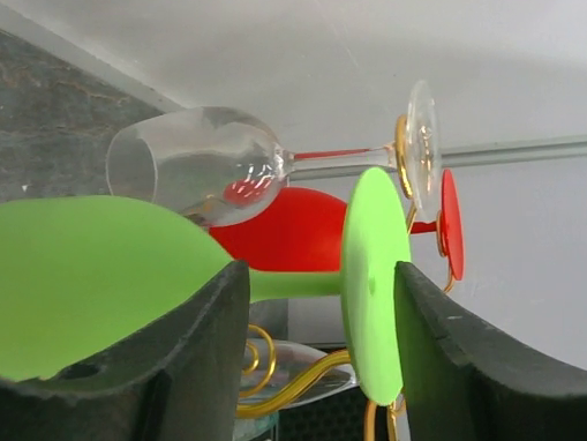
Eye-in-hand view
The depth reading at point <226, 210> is 28.8 centimeters.
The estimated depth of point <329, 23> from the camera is 46.5 centimeters.
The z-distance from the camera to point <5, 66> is 42.0 centimeters.
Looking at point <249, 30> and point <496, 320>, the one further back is point <496, 320>.
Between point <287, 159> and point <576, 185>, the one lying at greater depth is point <576, 185>.
